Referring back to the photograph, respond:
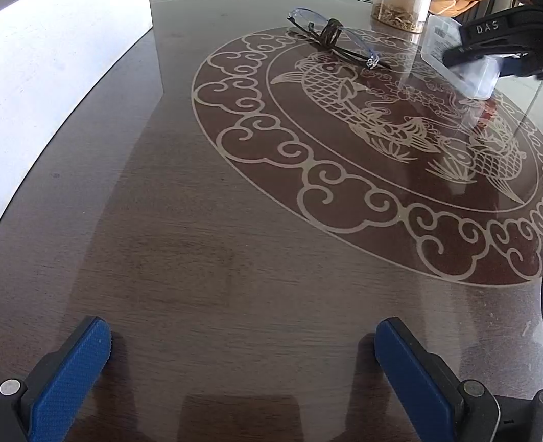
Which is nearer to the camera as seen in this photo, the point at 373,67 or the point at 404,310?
the point at 404,310

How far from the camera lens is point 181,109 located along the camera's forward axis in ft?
0.633

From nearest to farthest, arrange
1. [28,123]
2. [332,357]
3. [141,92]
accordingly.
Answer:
[332,357], [28,123], [141,92]

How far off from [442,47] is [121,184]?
30.0 centimetres

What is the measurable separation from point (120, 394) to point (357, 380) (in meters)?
0.088

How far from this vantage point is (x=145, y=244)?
0.131 m

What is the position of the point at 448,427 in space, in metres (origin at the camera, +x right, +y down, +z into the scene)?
(0.044, 0.049, 0.055)

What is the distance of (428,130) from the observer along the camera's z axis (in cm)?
20.3

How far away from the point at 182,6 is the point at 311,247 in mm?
406

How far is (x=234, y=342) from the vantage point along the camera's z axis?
0.110 meters

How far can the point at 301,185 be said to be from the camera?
15.9 cm

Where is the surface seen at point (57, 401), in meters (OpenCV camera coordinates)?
(-0.055, 0.048, 0.059)

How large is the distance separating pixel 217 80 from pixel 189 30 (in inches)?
5.11

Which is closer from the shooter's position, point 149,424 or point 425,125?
point 149,424

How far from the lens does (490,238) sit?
150 millimetres

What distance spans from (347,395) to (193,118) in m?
0.172

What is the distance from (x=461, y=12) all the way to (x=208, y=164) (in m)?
2.223

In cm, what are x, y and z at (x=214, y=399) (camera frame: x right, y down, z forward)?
(-1.9, 6.3, 9.7)

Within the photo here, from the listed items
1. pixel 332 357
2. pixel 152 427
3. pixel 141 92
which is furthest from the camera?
pixel 141 92

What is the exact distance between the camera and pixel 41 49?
0.137 meters

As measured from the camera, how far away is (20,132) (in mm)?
138

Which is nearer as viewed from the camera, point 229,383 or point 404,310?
point 229,383

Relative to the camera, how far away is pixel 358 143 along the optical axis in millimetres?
184
